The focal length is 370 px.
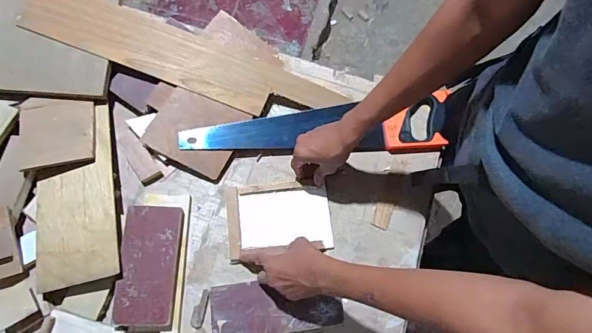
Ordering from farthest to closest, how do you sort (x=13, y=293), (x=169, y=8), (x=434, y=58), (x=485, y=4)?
1. (x=169, y=8)
2. (x=13, y=293)
3. (x=434, y=58)
4. (x=485, y=4)

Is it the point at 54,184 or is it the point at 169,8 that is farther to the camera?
the point at 169,8

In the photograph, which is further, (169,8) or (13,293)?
(169,8)

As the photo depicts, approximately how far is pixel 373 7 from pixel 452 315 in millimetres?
1504

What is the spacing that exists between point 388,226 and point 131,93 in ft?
1.796

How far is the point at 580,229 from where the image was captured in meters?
0.281

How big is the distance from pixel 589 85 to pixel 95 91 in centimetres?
71.7

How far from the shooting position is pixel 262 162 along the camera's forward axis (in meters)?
0.715

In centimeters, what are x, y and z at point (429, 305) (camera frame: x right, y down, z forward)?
(14.0, 14.5, 39.1)

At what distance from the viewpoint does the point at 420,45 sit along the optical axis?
0.455m

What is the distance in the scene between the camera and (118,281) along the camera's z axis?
24.22 inches

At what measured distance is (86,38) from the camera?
699 millimetres

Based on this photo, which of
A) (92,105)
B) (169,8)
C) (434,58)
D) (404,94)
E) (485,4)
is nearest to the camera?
(485,4)

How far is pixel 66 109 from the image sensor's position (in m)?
0.689

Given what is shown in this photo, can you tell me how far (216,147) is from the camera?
698 millimetres

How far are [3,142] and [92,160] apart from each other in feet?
0.539

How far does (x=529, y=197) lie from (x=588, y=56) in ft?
0.443

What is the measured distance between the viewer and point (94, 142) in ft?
2.210

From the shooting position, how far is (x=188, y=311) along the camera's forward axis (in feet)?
2.109

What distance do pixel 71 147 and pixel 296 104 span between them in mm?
415

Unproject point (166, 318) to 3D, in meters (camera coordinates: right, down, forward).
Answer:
(-0.212, 0.248, 0.610)

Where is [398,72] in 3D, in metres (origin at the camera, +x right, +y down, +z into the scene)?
(0.133, -0.123, 0.487)

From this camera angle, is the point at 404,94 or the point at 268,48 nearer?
the point at 404,94
